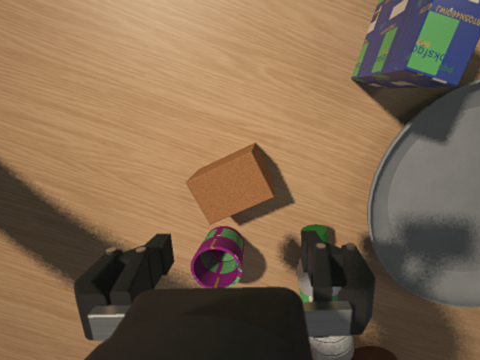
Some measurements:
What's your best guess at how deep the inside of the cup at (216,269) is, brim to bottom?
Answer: 4.9 cm
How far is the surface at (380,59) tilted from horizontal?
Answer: 90 deg
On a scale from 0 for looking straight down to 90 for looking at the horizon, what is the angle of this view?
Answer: 19 deg
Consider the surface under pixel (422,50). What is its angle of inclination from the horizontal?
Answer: 0 deg
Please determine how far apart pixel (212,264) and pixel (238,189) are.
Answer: 12.4 cm
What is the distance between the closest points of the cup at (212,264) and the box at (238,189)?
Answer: 2.5 cm
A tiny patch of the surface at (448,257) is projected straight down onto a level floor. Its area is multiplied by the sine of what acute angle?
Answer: 90 deg
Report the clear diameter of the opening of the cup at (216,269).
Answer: 5.0 cm
